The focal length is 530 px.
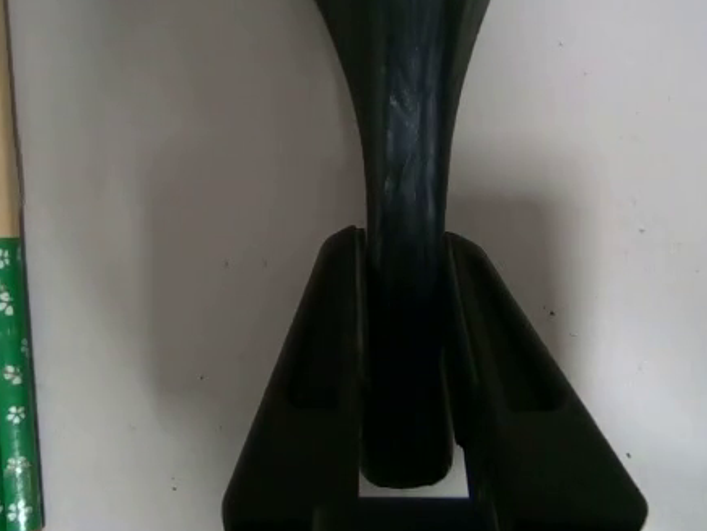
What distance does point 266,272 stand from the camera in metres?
0.141

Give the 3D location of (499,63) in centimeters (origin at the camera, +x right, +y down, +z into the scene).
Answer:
(3.5, -4.9, 12.8)

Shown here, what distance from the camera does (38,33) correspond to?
0.133 meters

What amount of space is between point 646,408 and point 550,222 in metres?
0.059

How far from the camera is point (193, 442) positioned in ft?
0.469

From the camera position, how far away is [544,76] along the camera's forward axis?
5.03 inches

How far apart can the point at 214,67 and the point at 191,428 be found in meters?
0.094

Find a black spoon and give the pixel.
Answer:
[403,118]

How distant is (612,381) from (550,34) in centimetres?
9.1

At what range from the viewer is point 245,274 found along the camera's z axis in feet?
0.464

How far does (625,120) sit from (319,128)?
0.076 m

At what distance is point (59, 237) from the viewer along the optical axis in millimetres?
139

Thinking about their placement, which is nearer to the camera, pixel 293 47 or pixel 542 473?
pixel 542 473

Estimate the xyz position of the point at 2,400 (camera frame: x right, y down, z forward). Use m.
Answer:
(-0.086, 0.033, 0.131)

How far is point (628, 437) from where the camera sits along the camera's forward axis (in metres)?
0.143

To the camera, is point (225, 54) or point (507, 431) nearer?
point (507, 431)

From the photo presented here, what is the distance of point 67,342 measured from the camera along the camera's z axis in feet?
0.462
